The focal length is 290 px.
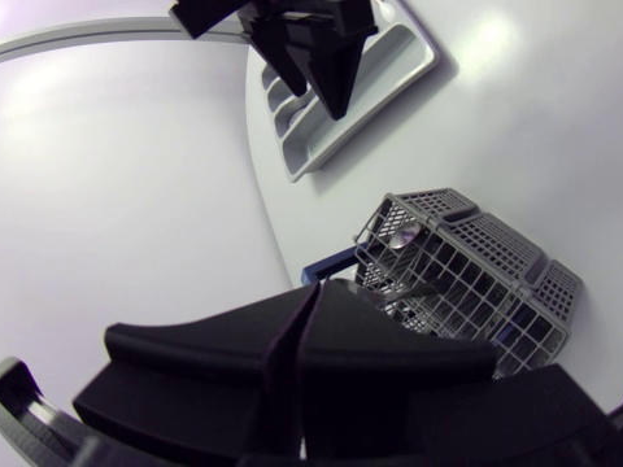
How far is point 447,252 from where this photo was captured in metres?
0.243

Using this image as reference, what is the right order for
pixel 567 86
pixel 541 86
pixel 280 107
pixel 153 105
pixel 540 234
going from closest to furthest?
pixel 567 86 → pixel 541 86 → pixel 540 234 → pixel 280 107 → pixel 153 105

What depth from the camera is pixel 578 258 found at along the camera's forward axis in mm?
213

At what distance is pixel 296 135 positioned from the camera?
1.783ft

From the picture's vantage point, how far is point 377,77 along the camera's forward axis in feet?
1.298

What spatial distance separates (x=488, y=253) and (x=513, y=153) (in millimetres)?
131

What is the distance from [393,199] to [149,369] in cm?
25.2

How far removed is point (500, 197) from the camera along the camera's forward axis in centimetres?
28.5

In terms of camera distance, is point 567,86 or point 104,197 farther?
point 104,197

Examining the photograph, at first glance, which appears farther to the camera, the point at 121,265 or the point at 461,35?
the point at 121,265

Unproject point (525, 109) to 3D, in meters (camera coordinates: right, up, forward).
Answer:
(0.227, 0.130, 0.233)

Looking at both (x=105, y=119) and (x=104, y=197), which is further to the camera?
(x=105, y=119)

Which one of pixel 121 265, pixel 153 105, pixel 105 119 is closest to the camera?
pixel 121 265

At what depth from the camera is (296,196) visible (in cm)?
66.3

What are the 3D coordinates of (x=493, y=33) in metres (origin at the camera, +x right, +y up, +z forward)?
(0.207, 0.229, 0.231)

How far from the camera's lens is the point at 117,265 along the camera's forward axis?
0.596m

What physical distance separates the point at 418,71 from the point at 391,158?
142 millimetres

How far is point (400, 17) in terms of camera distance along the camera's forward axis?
29.7cm

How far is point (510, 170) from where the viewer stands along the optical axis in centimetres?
26.7

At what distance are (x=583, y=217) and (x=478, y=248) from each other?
0.136m

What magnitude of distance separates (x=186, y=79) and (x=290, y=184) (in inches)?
23.78

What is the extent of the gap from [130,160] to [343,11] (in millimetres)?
788

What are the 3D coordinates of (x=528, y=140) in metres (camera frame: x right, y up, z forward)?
(0.232, 0.096, 0.240)
